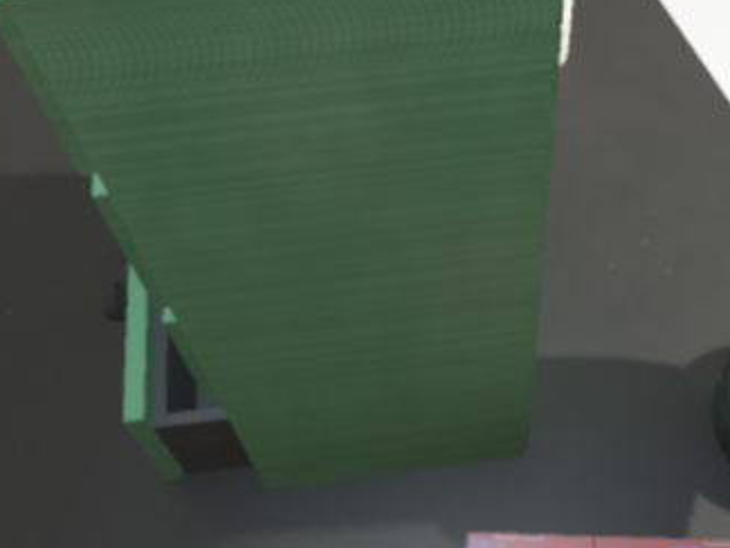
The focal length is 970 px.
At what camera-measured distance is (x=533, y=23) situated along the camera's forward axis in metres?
0.342

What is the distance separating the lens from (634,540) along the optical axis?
1.715 feet

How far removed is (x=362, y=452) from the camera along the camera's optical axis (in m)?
0.609

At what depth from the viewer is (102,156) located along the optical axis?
1.257ft

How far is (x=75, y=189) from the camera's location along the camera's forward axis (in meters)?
0.808

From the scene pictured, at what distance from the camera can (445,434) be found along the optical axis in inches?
23.51

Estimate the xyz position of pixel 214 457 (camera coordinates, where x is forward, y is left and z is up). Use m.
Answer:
(0.629, 0.095, -0.118)

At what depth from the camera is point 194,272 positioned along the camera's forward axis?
0.445 m

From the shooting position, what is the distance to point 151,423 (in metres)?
0.590

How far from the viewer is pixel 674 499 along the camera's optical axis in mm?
604
